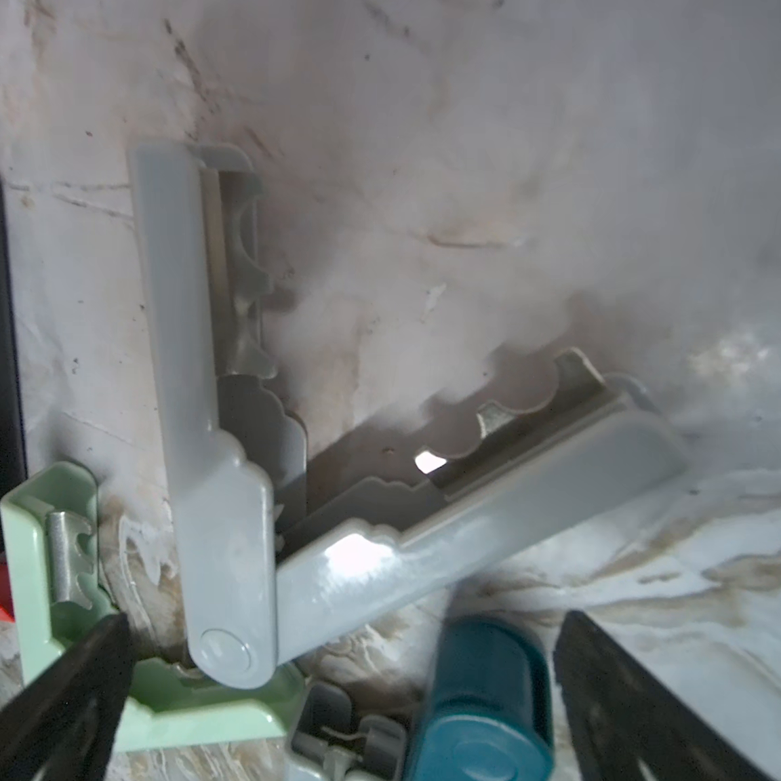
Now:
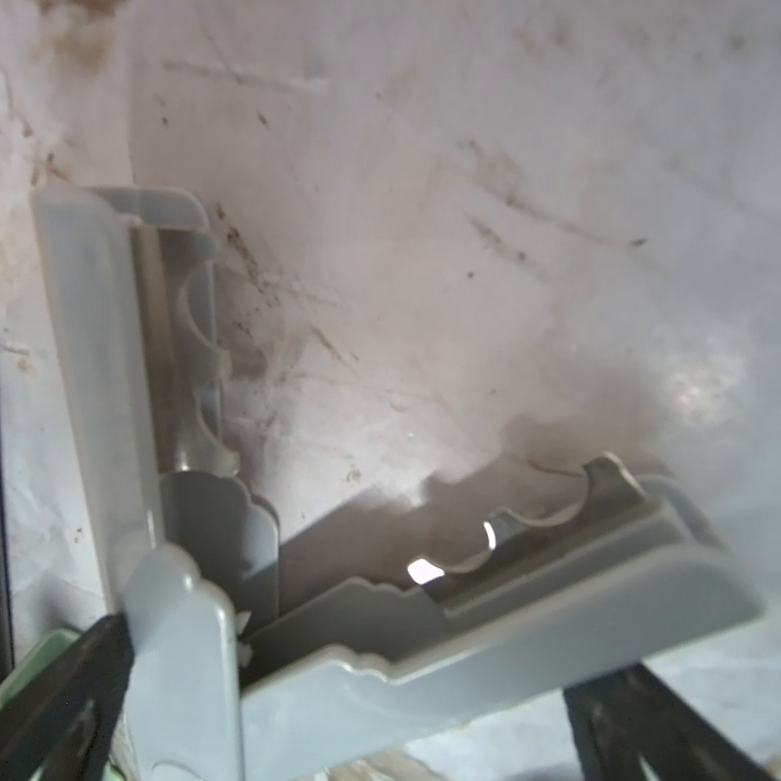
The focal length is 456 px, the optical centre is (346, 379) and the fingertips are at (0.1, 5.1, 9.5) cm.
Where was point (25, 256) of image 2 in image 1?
[23, 95]
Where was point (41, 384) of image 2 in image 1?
[40, 218]
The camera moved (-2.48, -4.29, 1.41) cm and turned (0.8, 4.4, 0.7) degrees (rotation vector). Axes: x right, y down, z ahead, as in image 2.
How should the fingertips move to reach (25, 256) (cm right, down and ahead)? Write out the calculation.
In image 1: (23, 95)
Lens distortion: small, but non-square pixels can throw off triangulation
Depth by eye ≈ 10.3 cm
Right of the camera ≈ -7.3 cm
Down from the camera ≈ -2.6 cm
Offset = (right, down, depth) - fingertips = (-7.3, -2.6, 10.3) - (0.1, 5.1, 9.5) = (-7.4, -7.7, 0.8) cm
Between the fingers? no
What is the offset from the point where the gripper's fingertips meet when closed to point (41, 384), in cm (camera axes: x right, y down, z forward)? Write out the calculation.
In image 1: (40, 218)
Lens distortion: small
Without the rotation = (40, 218) rotated by (-0.8, -4.4, -0.7) degrees = (-14, 220)
Disparity in y = 220 - 384 = -164 px
Pixels from centre = 220 - 379 = -159 px
Depth = (focal length * move down - pixels from centre * move ahead) / disparity = (456 * (-4.29) - (-159) * 1.41) / (-164) = (-1956.24 - (-224.19)) / (-164) = -1732.05 / (-164) = 10.6 cm
Right of the camera = (x - centre x) * depth / focal length = (41 - 346) * 10.6 / 456 = -7.1 cm
Down from the camera = (y - centre y) * depth / focal length = (384 - 379) * 10.6 / 456 = 0.1 cm
Offset = (right, down, depth) - fingertips = (-7.1, 0.1, 10.6) - (0.1, 5.1, 9.5) = (-7.2, -5.0, 1.1) cm
Between the fingers? no
